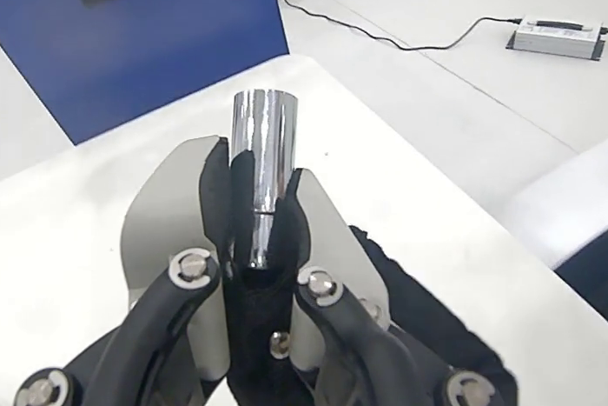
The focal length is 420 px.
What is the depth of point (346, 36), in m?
1.832
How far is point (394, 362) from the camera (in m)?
0.075
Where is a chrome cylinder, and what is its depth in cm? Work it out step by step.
Pixel: (261, 166)
Opposite edges: (257, 268), (264, 90)
Size in pixels = √((264 - 257)² + (268 - 90)²) = 178 px
Actual size ≈ 5.5 cm
Distance = focal length · actual size / size in pixels = 420 · 5.5 / 178 = 13.0 cm
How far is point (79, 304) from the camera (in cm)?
41.3
